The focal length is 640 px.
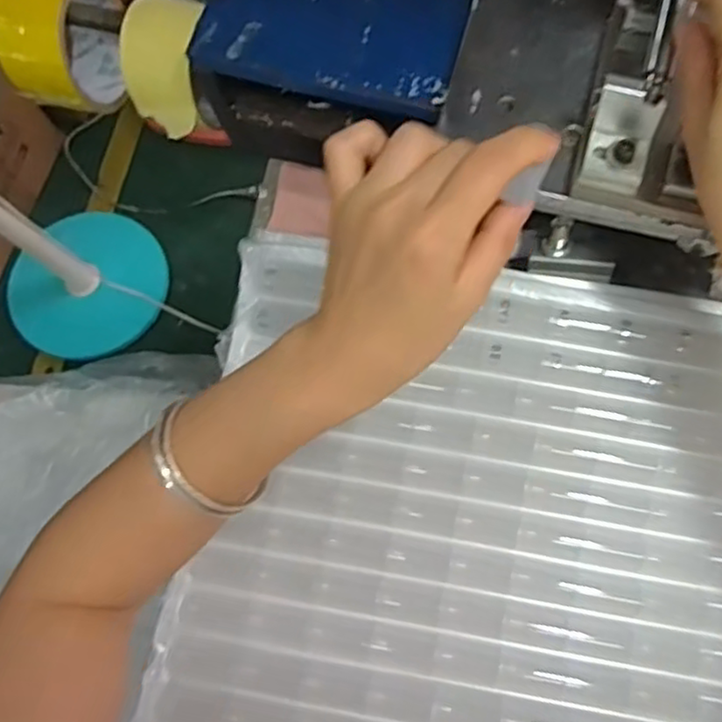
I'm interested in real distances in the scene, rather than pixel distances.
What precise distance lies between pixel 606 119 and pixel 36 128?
1227 millimetres

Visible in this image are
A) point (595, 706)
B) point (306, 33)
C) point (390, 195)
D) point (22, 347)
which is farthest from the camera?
point (22, 347)

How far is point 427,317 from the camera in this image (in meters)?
0.265

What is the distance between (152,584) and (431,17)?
0.366m

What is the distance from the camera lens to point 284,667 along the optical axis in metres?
0.374

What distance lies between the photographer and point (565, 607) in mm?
357

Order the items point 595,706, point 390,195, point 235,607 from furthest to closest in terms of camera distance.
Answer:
point 235,607
point 595,706
point 390,195

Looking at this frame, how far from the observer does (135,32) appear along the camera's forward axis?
49.1 centimetres

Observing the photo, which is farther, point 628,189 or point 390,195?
point 628,189

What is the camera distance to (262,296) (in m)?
0.436

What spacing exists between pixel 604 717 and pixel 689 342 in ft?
0.754

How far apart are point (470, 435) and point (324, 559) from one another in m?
0.116

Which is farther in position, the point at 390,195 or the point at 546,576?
the point at 546,576

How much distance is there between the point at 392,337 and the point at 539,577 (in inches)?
7.49

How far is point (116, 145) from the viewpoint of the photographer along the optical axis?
135.2 centimetres

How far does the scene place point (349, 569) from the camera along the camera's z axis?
0.383 metres

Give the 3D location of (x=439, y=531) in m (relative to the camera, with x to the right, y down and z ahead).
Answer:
(0.049, 0.104, 0.381)

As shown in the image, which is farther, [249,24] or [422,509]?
[249,24]

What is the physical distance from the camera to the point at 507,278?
0.404 m

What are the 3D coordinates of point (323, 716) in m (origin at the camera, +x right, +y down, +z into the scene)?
(-0.021, 0.205, 0.364)

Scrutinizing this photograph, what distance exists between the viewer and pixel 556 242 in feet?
1.300

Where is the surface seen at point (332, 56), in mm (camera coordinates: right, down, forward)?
(-13, -184, 418)
